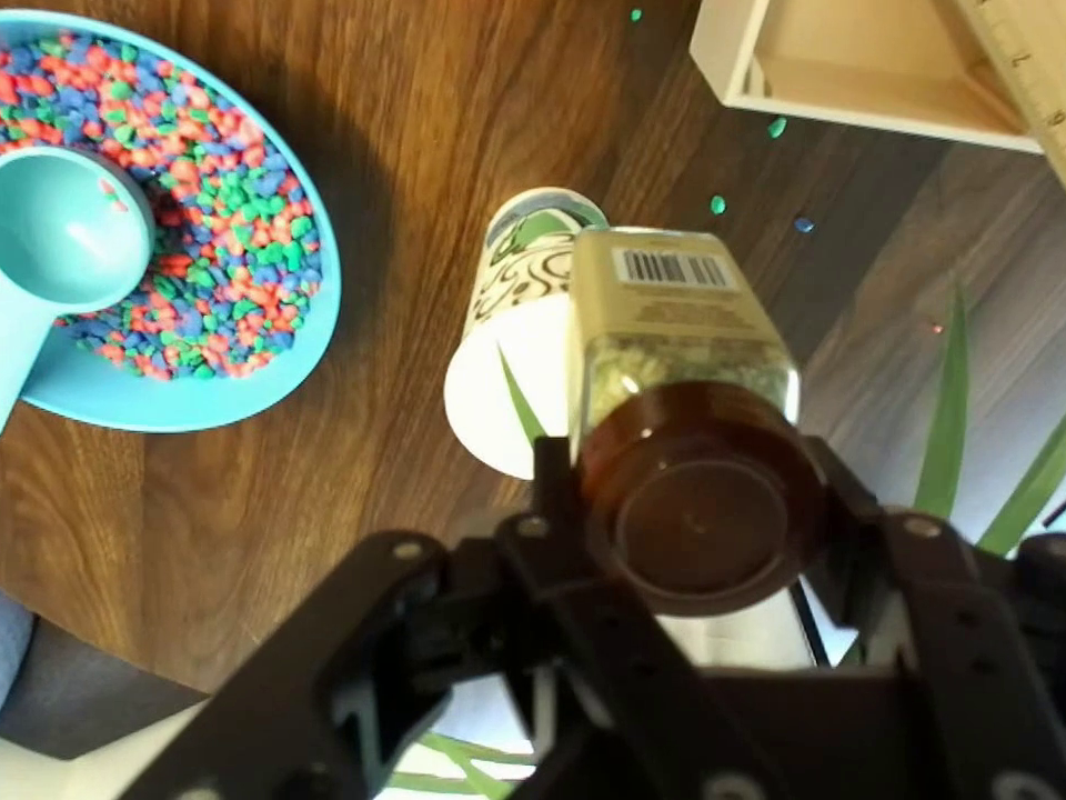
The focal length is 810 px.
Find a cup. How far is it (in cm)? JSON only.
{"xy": [518, 309], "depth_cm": 27.5}
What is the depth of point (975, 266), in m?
0.409
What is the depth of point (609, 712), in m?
0.080
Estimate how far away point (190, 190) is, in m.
0.324
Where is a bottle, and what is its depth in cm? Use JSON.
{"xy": [701, 481], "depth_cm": 13.8}
